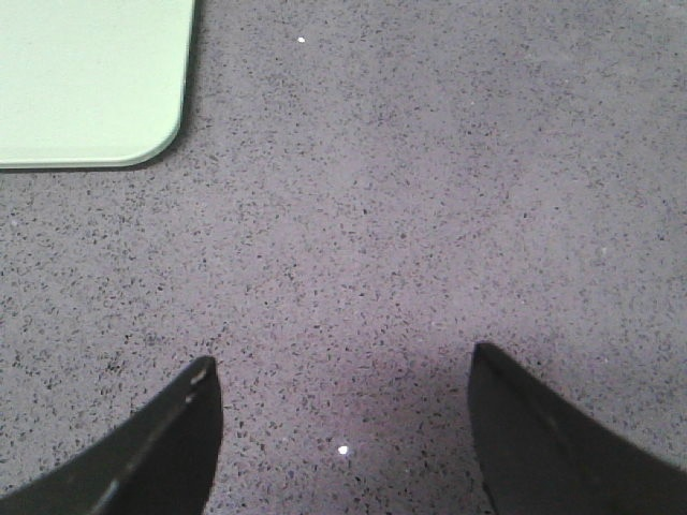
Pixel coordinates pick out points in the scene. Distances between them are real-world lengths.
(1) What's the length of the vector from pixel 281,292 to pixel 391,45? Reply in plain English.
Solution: About 196 mm, straight-line.
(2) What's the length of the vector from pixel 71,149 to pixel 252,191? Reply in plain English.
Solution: About 114 mm, straight-line.
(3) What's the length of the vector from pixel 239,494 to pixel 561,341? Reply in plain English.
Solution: About 176 mm, straight-line.
